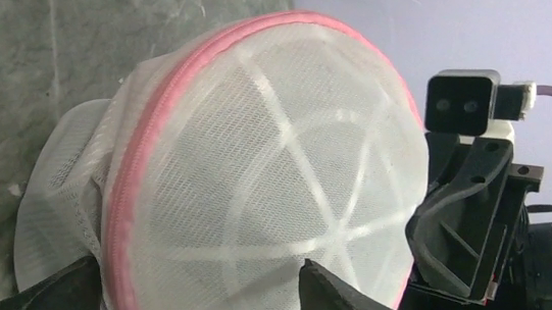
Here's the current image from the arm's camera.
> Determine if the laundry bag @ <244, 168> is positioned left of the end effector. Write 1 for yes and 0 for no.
0
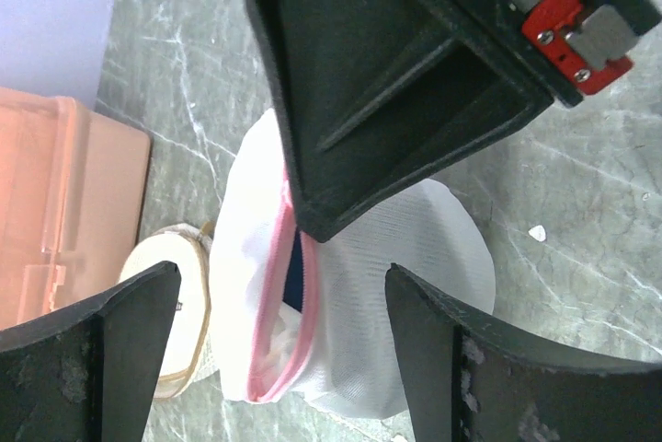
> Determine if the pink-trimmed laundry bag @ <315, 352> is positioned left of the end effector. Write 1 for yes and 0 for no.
0
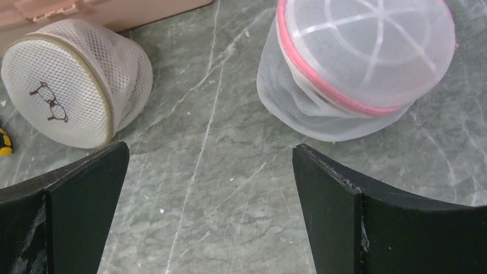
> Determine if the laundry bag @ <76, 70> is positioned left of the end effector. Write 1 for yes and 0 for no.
1
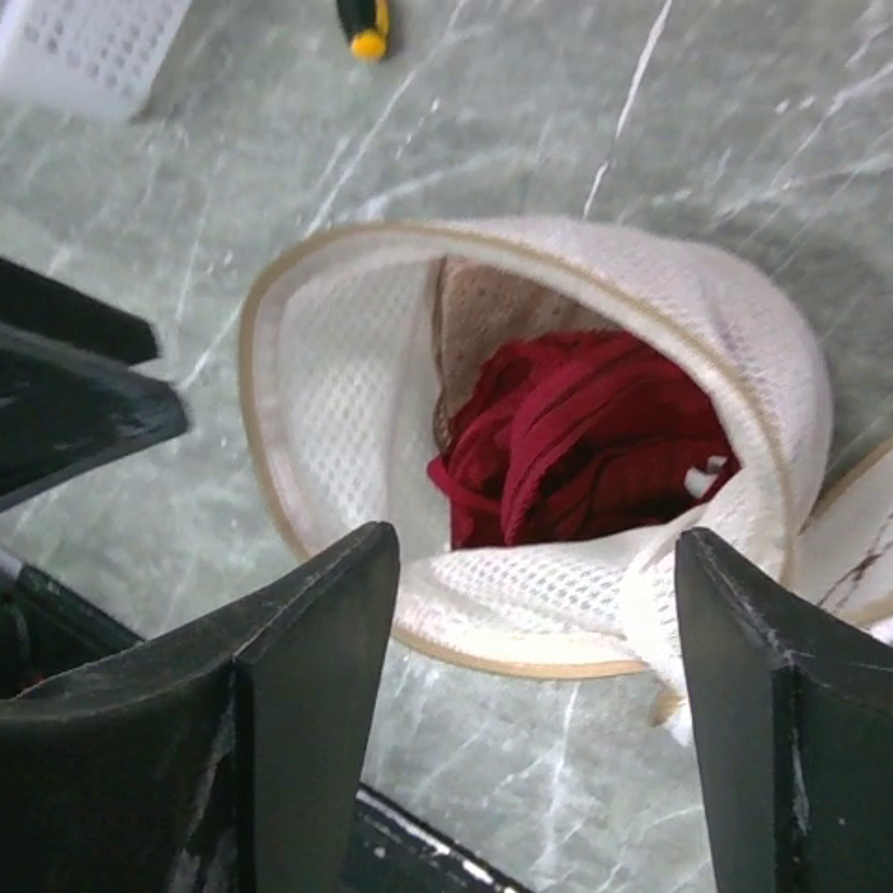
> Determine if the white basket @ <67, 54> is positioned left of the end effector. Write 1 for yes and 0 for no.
1
